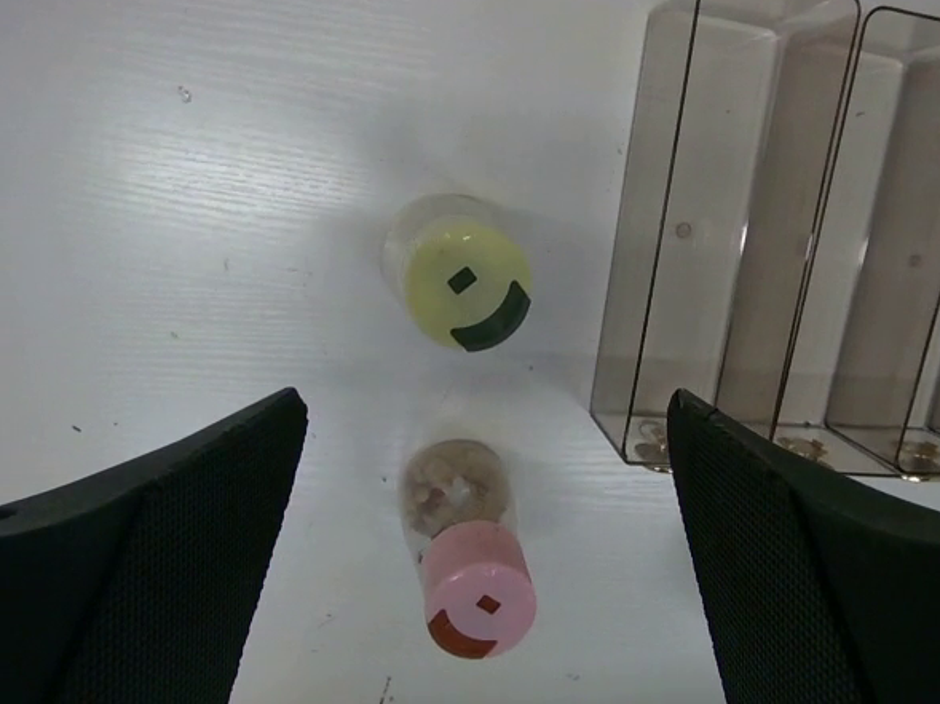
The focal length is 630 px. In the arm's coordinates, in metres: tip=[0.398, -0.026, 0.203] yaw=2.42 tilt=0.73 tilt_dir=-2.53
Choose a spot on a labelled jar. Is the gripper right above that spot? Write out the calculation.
Labelled jar: pixel (455, 492)
Spot straight below the gripper: (446, 333)
Error right in the picture ≈ 0.015 m
Error up in the picture ≈ -0.109 m
Picture right, in the arm's axes = (cos(yaw), sin(yaw)) = (cos(2.42), sin(2.42)) = (-0.751, 0.661)
Picture up, in the arm's axes = (-sin(yaw), cos(yaw)) = (-0.661, -0.751)
Move = error right × picture right + error up × picture up = 0.015 × (-0.751, 0.661) + (-0.109) × (-0.661, -0.751) = (0.061, 0.092) m
Goal = tip + move = (0.398, -0.026) + (0.061, 0.092) = (0.459, 0.066) m
Length of the move = √(0.061² + 0.092²) = 0.110 m
Lined up (within 0.02 m)? 0.110 ≥ 0.02, so no
